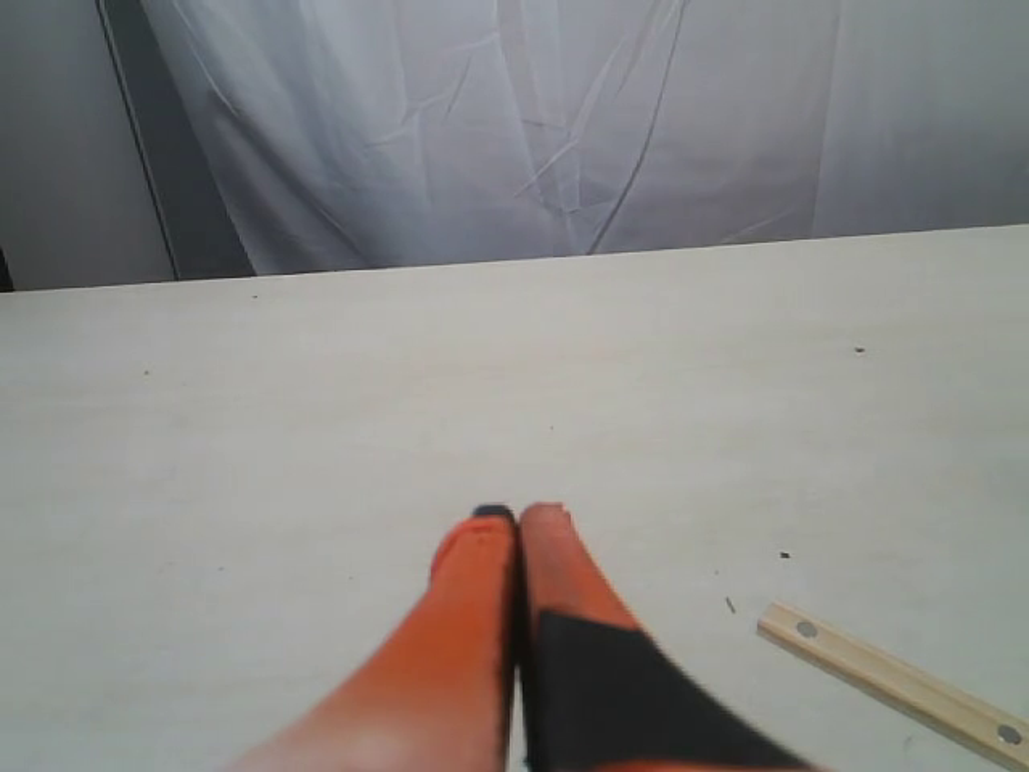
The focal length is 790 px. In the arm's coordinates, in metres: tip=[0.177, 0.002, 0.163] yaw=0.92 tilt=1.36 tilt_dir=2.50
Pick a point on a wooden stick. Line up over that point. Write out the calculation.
Wooden stick: at (988, 730)
Spot straight below the gripper: below the picture
Error right in the picture ≈ 0.169 m
Error up in the picture ≈ 0.088 m
Picture right, in the arm's axes = (cos(yaw), sin(yaw)) = (cos(0.92), sin(0.92)) = (0.606, 0.796)
Picture up, in the arm's axes = (-sin(yaw), cos(yaw)) = (-0.796, 0.606)
Move = error right · picture right + error up · picture up = 0.169 · (0.606, 0.796) + 0.088 · (-0.796, 0.606) = (0.032, 0.188) m
Target = tip + move = (0.177, 0.002) + (0.032, 0.188) = (0.209, 0.190) m
Length of the move = √(0.032² + 0.188²) = 0.191 m
Lined up already (within 0.02 m)? 0.191 ≥ 0.02, so no
